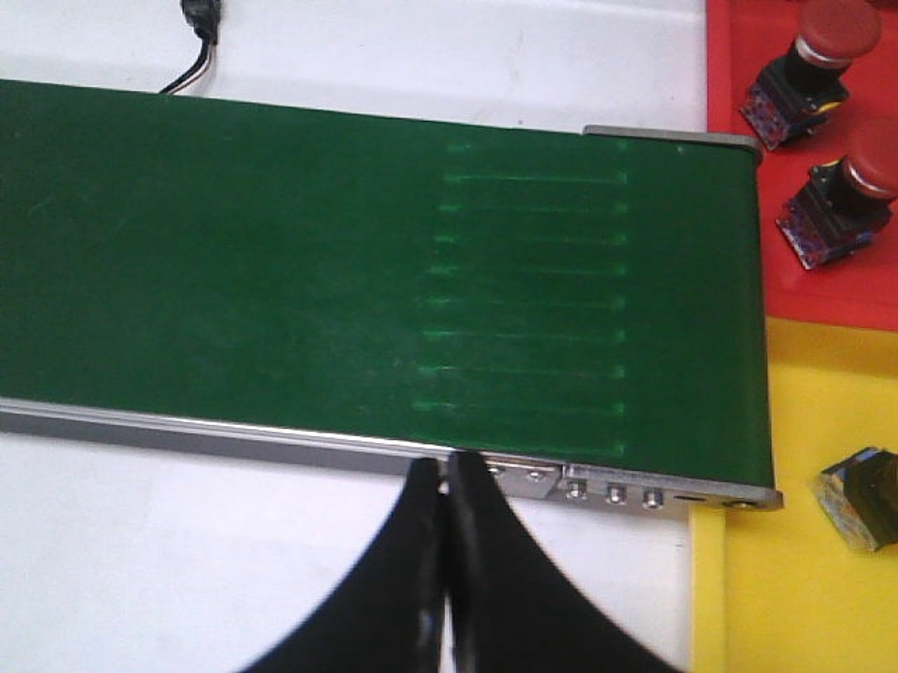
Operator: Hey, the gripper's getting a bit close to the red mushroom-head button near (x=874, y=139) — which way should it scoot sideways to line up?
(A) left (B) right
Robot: B
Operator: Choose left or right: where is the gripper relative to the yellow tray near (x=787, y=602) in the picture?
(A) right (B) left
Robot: B
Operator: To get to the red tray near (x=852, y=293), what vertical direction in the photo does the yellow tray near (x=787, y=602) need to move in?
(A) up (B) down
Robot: A
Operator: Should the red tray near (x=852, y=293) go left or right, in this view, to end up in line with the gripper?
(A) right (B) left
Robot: B
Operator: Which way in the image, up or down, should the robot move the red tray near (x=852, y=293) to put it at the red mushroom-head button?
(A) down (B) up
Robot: B
